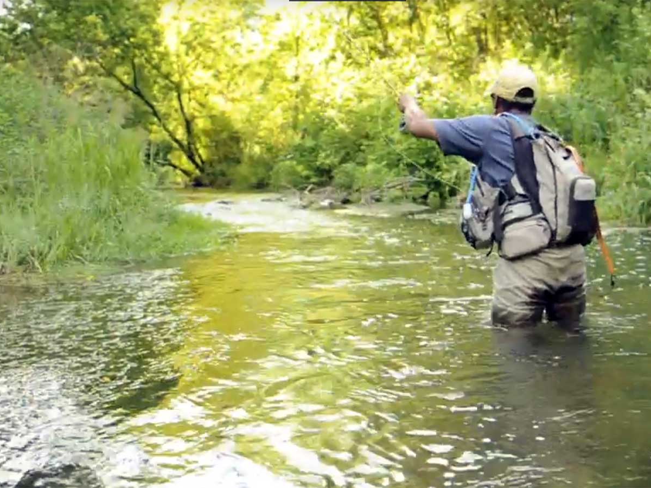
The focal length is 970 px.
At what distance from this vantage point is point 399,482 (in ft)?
10.6

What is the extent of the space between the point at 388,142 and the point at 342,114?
7.15 m

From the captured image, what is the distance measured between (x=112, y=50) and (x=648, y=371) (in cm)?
2132

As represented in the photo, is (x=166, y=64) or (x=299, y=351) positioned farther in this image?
(x=166, y=64)

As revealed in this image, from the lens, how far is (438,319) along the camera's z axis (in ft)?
20.0

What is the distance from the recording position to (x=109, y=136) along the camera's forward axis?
10.7 metres

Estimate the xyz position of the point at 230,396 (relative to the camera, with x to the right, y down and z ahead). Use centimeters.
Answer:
(-43, 69, 438)

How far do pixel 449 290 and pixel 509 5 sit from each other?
16.9 m

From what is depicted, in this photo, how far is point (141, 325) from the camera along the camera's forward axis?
20.2 feet

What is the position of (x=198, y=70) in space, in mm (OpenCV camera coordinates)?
(-3566, -4873, 27230)

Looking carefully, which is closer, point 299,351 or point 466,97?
point 299,351

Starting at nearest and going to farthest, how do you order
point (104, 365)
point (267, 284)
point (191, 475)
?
1. point (191, 475)
2. point (104, 365)
3. point (267, 284)

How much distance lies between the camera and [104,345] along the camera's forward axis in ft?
18.2

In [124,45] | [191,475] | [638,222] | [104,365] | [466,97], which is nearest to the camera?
[191,475]

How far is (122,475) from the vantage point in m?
3.35

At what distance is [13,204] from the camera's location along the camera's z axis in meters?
8.62

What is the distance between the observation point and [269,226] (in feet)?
44.2

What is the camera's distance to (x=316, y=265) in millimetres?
8890

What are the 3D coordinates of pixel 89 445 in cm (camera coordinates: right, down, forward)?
(-90, 77, 369)

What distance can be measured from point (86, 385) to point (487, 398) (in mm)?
1892

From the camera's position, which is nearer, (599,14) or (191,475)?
(191,475)

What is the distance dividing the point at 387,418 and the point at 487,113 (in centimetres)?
1318

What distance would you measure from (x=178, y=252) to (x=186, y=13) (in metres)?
17.8
